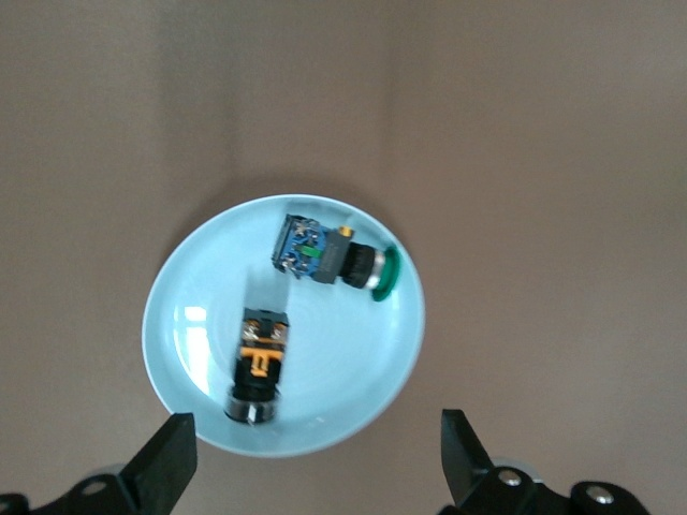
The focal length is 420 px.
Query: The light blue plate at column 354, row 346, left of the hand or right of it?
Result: right
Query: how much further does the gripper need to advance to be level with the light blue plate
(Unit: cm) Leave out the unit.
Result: 14.4
